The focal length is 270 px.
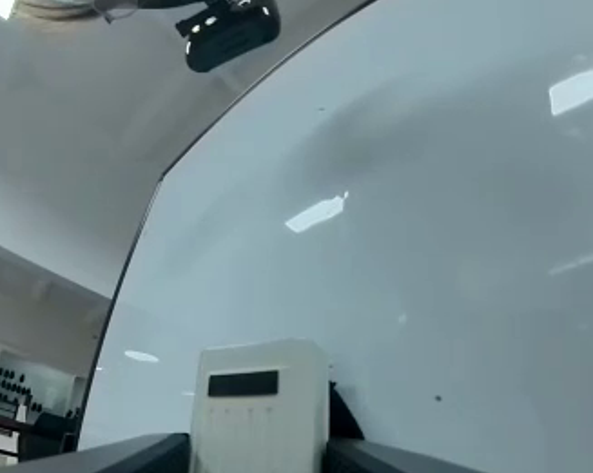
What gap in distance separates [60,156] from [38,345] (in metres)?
5.389

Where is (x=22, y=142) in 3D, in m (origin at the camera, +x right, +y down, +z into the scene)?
(-2.265, -0.974, 1.702)

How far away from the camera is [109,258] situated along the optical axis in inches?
92.40

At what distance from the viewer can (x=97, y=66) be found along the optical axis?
1.680 m

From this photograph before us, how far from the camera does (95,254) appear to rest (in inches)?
87.85

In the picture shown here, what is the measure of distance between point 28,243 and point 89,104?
1.288m

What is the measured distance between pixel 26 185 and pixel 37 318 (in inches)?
184.66

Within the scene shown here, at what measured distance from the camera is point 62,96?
1721mm

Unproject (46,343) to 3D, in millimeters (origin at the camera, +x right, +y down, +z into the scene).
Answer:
(-5718, 2170, 4383)

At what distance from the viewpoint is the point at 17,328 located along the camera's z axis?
392.1 centimetres

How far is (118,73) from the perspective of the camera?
5.878 ft

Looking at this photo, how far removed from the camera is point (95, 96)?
1.849 meters

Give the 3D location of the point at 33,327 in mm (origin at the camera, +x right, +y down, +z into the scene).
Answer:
(-5816, 1707, 4200)

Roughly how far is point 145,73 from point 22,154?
1294 mm

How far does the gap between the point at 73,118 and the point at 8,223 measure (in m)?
1.048

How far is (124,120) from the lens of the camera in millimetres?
2084

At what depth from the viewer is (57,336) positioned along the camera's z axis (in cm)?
456.4
